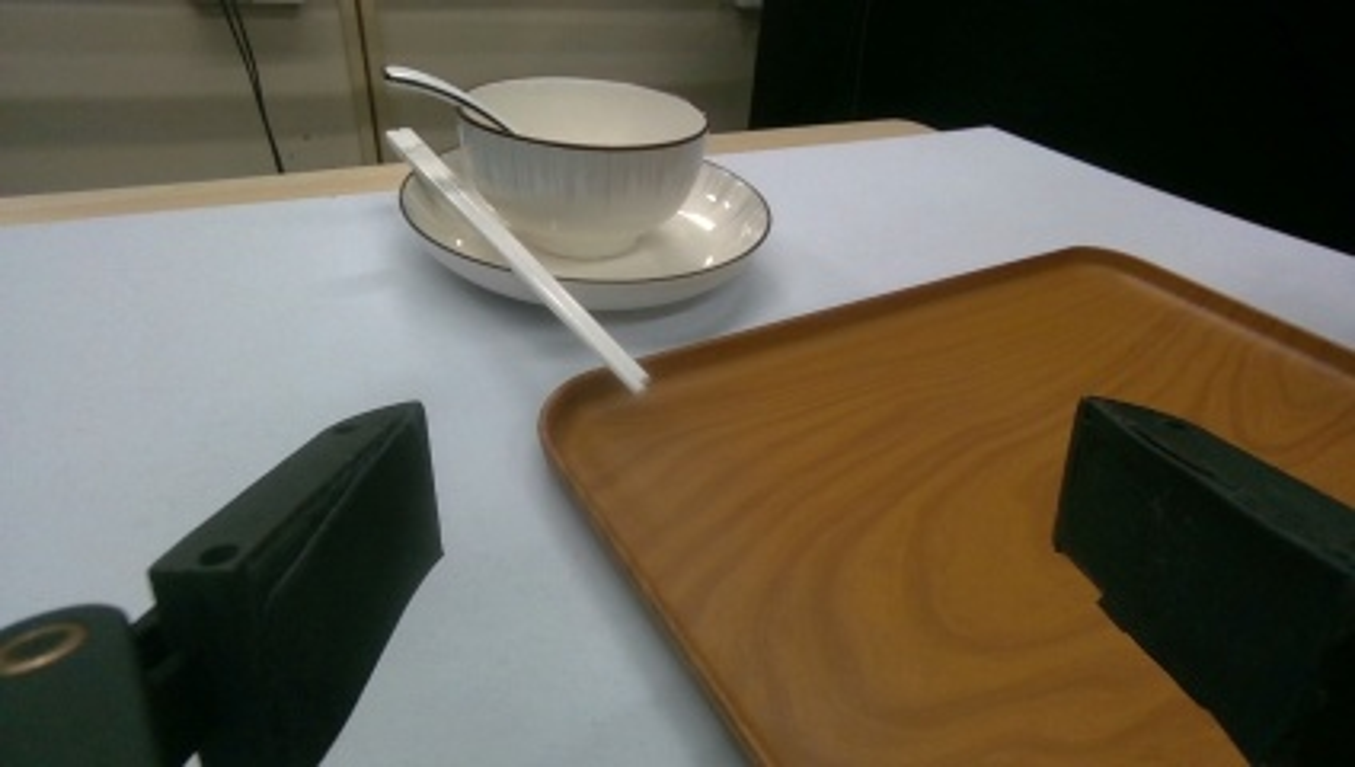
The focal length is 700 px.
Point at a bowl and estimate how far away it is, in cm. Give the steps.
Pixel: (586, 177)
Edge pixels: (468, 167), (698, 167)
Apparent size = 698 − 468 = 230 px
Real size ≈ 10.2 cm
Distance = focal length × real size / apparent size = 700 × 10.2 / 230 = 31.0 cm
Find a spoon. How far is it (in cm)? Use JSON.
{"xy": [401, 75], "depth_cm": 28.5}
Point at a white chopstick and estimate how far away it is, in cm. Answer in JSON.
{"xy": [426, 164], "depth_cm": 34.0}
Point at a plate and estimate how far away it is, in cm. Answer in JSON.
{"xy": [707, 238], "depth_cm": 36.8}
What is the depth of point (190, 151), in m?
1.254
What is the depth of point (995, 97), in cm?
116.3
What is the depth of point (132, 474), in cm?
21.0
